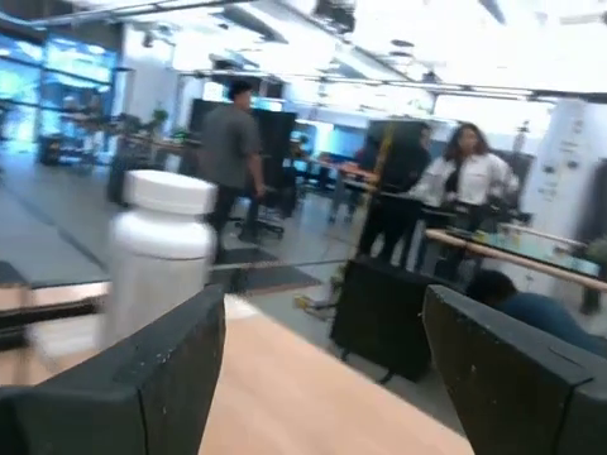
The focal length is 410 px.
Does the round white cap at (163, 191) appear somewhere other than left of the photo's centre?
No.
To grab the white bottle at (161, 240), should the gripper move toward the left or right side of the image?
Left.
